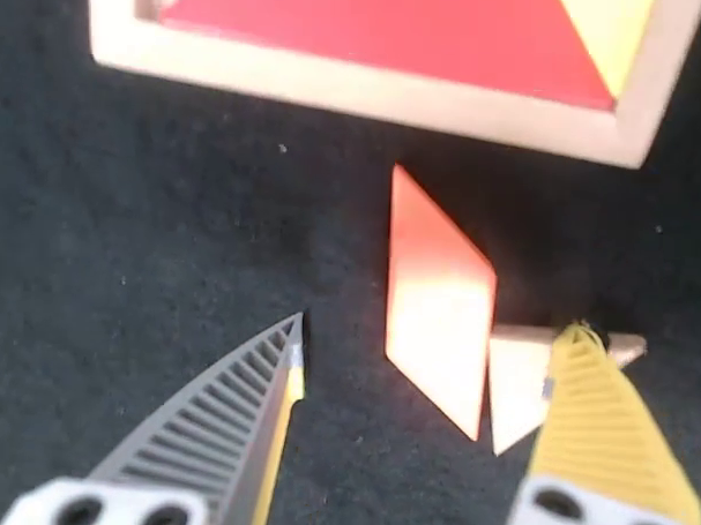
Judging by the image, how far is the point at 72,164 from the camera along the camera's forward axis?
147 millimetres

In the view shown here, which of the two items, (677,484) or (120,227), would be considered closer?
(677,484)

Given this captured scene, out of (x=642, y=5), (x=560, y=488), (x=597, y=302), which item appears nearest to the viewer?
(x=560, y=488)

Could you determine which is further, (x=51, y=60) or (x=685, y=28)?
(x=51, y=60)

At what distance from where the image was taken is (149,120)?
0.457 ft

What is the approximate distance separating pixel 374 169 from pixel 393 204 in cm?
1.1

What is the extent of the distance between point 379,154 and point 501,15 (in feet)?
0.14

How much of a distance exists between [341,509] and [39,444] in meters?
0.10

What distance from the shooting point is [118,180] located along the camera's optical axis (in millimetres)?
146

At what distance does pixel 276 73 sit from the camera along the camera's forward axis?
12.7cm

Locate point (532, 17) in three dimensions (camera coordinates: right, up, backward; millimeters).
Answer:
(40, 54, -114)

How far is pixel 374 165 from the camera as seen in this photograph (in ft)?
0.44

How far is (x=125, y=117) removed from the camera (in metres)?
0.14

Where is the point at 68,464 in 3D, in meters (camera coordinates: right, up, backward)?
(-0.097, -0.069, -0.180)

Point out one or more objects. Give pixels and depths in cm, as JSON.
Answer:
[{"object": "orange parallelogram", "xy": [440, 308], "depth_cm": 13.7}, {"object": "small tan triangle", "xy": [512, 374], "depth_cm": 14.3}]

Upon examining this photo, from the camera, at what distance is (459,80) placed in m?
0.12

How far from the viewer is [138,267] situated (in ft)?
0.50

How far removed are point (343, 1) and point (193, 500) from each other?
0.344 feet
